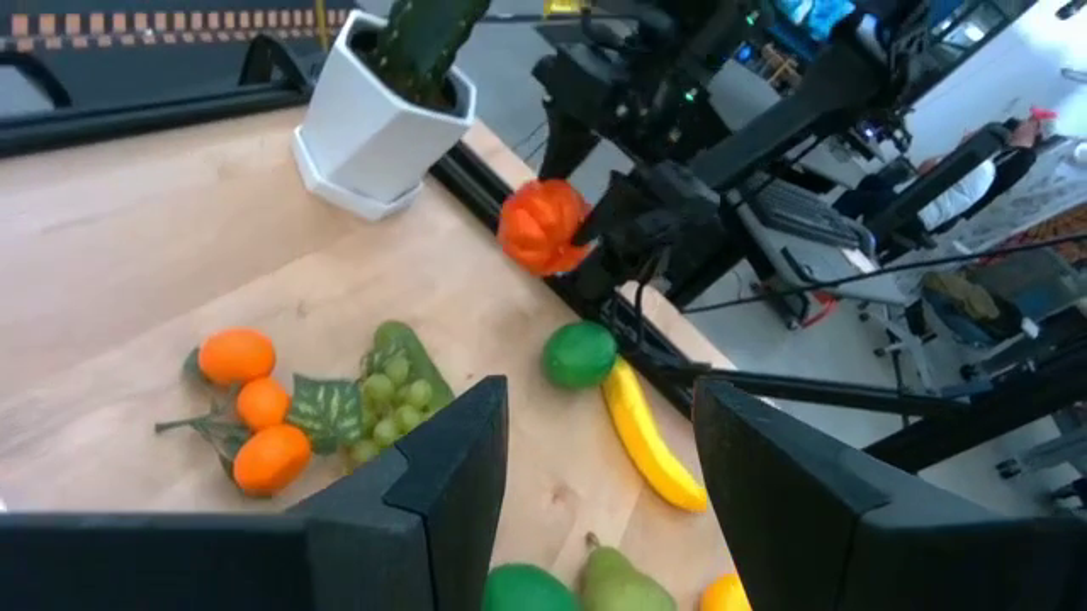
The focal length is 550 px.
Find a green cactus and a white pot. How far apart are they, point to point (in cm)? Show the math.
Green cactus: pixel (425, 34), depth ~ 44.5 cm
White pot: pixel (371, 141), depth ~ 47.1 cm
Offset across the image ~ 9.5 cm
Depth offset = 47.1 - 44.5 = 2.6 cm
Straight-line distance = sqrt(offset across the image**2 + depth offset**2) = sqrt(9.5**2 + 2.6**2) = 9.8 cm
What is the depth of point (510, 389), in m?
0.523
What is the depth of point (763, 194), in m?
1.106
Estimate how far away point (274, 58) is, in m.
0.568
